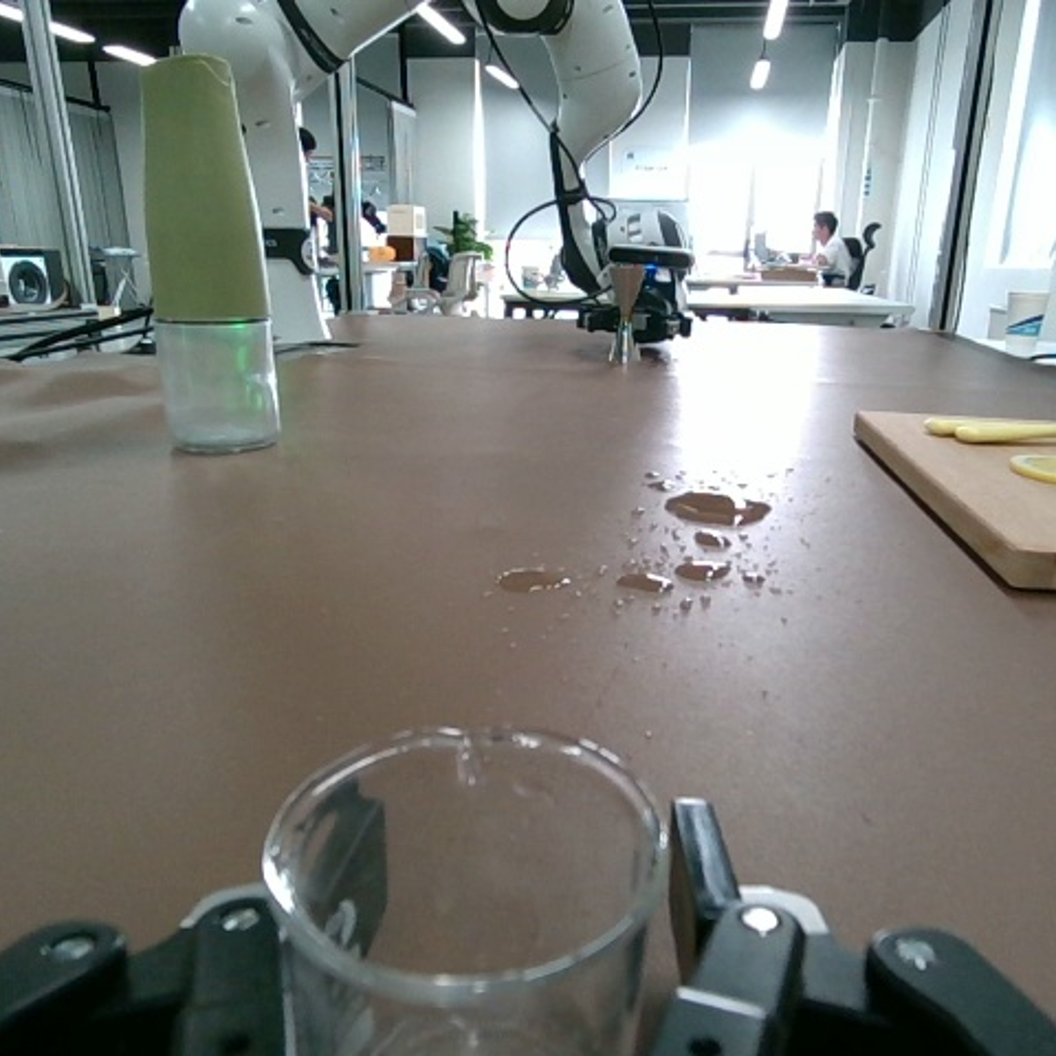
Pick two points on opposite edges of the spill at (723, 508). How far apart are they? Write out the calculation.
Physical size ≈ 5.4 cm
Edges: (665, 503), (766, 512)
Size in the image = √((766 - 665)² + (512 - 503)²) = 101 px
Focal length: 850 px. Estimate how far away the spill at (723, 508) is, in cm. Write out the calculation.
Depth = focal length × physical size / size in the image = 850 × 5.4 / 101 = 45.4 cm
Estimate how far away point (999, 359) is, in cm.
119.5
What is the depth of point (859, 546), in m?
0.401
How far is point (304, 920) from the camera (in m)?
0.117
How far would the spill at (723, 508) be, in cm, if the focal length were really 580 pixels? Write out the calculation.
Depth = focal length × physical size / size in the image = 580 × 5.4 / 101 = 31.0 cm
